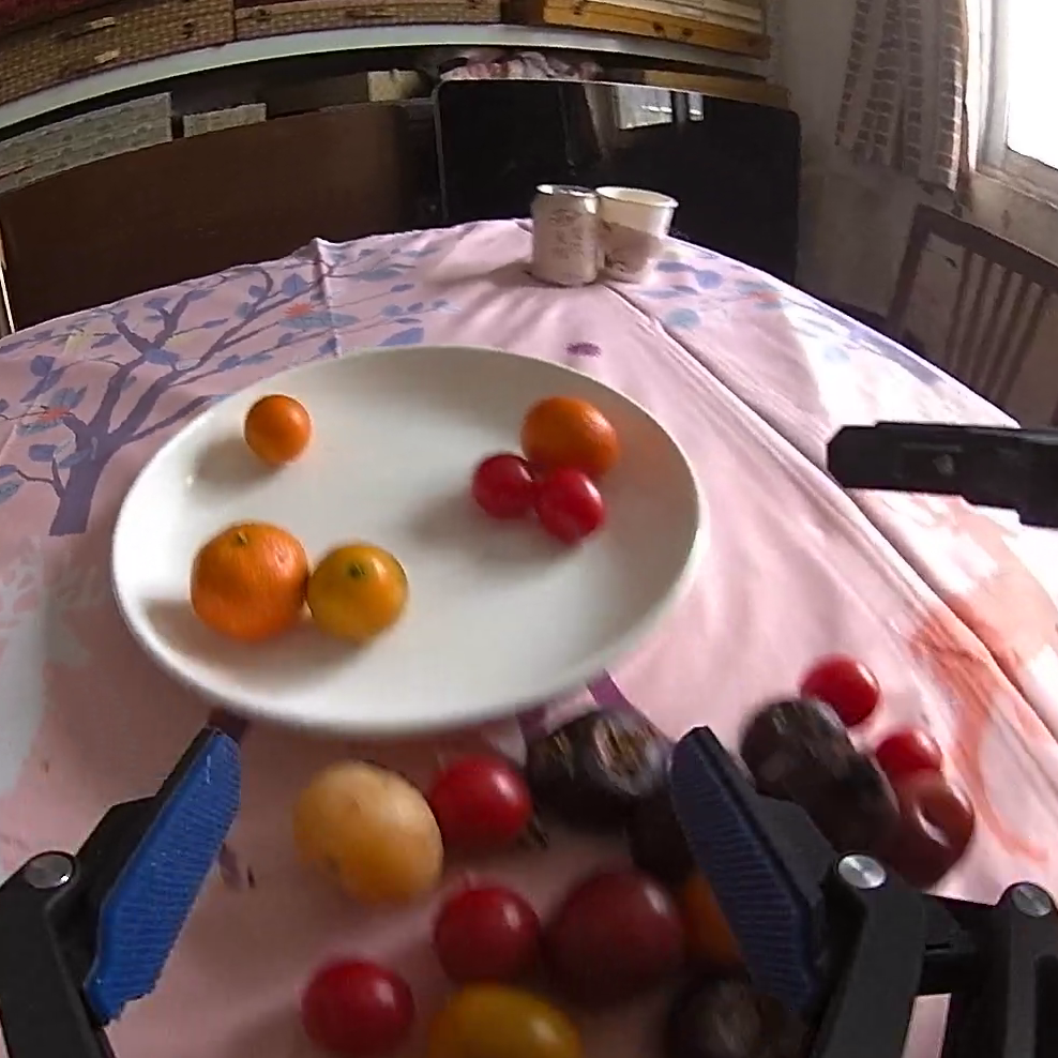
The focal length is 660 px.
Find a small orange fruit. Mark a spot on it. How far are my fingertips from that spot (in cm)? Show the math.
Where the fingertips would meet: at (452, 740), depth: about 13.1 cm
Small orange fruit: at (252, 571), depth: about 22.8 cm
Forward = object depth - fingertip depth = 22.8 - 13.1 = 9.7 cm
Right of the fingertips: about -7.2 cm
Down from the fingertips: about -3.4 cm
Distance = sqrt(forward^2 + right^2 + down^2) = sqrt(9.7^2 + (-7.2)^2 + (-3.4)^2) = 12.5 cm
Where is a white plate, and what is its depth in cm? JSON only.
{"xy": [514, 619], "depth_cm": 25.7}
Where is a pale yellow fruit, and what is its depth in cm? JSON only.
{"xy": [365, 827], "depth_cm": 16.3}
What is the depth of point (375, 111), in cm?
105.0
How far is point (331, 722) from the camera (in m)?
0.190
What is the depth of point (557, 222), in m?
0.531
